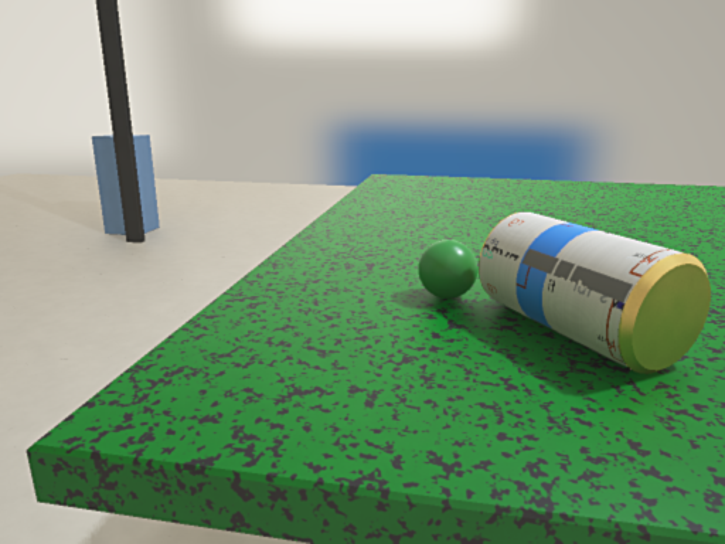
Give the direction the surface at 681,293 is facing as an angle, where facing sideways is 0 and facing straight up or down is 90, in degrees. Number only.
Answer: 0
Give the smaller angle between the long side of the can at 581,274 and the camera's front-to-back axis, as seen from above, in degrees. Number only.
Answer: 25
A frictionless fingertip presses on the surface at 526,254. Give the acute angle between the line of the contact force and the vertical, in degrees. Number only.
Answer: 60
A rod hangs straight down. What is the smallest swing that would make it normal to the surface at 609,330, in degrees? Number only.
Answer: 80
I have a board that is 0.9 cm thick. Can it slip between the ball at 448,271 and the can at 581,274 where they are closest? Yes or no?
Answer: No
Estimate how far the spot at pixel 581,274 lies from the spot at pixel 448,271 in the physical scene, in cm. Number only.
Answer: 9.9
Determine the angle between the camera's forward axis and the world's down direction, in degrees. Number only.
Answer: 72
